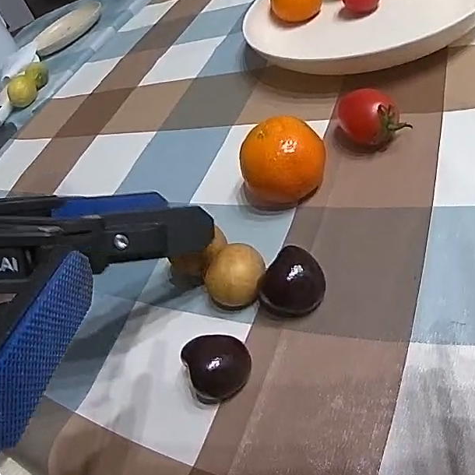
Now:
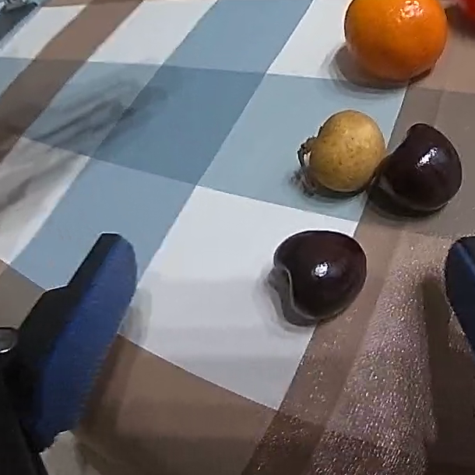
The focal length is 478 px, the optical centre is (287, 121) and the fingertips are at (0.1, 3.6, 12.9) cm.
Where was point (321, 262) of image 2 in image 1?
[215, 358]
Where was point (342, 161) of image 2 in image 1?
[224, 284]
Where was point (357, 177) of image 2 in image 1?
[239, 295]
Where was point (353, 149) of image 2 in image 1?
[231, 274]
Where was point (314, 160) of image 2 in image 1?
[209, 283]
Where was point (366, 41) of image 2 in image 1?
[252, 178]
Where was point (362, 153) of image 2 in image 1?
[239, 277]
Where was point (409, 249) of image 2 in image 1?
[287, 343]
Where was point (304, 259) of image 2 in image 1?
[201, 357]
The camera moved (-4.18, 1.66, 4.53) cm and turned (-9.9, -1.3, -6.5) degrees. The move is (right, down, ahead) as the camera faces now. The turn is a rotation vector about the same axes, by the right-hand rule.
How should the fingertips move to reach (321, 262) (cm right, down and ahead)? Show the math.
Same point in image 1: (215, 358)
Lens distortion: too large to triangulate
Depth by eye ≈ 12.3 cm
Right of the camera ≈ 0.9 cm
Down from the camera ≈ 3.8 cm
From the fingertips = (right, down, depth) - fingertips = (0.9, 3.8, 12.3) - (0.1, 3.6, 12.9) = (0.8, 0.2, -0.6) cm
Between the fingers? yes
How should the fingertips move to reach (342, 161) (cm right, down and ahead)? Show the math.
Same point in image 1: (224, 284)
Lens distortion: small
With the camera's turn undone = (224, 284) rotated by (9.9, 1.3, 6.5) degrees = (225, 189)
Disparity in x = 225 - 342 = -117 px
Pixels from centre = 225 - 287 = -62 px
Depth = (focal length * move right - pixels from centre * move ahead) / disparity = (478 * (-4.18) - (-62) * 4.53) / (-117) = (-1998.04 - (-280.86)) / (-117) = -1717.18 / (-117) = 14.7 cm
Right of the camera = (x - centre x) * depth / focal length = (342 - 287) * 14.7 / 478 = 1.7 cm
Down from the camera = (y - centre y) * depth / focal length = (161 - 121) * 14.7 / 478 = 1.2 cm
From the fingertips = (right, down, depth) - fingertips = (1.7, 1.2, 14.7) - (0.1, 3.6, 12.9) = (1.6, -2.4, 1.8) cm
Between the fingers? no
